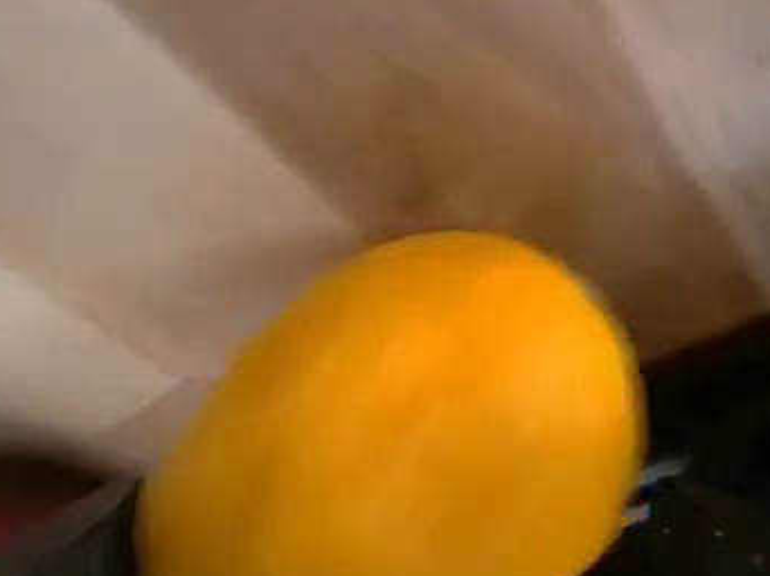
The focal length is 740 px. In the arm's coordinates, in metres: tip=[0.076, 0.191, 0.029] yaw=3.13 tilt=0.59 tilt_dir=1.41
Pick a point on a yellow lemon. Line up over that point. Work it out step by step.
Yellow lemon: at (388, 484)
Where the gripper would land: (419, 508)
Offset right in the picture ≈ -0.004 m
Offset up in the picture ≈ 0.018 m
Picture right, in the arm's axes = (cos(yaw), sin(yaw)) = (cos(3.13), sin(3.13)) = (-1.000, 0.012)
Picture up, in the arm's axes = (-sin(yaw), cos(yaw)) = (-0.012, -1.000)
Move = offset right × picture right + offset up × picture up = -0.004 × (-1.000, 0.012) + 0.018 × (-0.012, -1.000) = (0.004, -0.018) m
Target = tip + move = (0.076, 0.191) + (0.004, -0.018) = (0.080, 0.173) m
Length of the move = √(0.004² + (-0.018)²) = 0.018 m
Lined up before the move (within 0.02 m)? 0.018 < 0.02, so yes
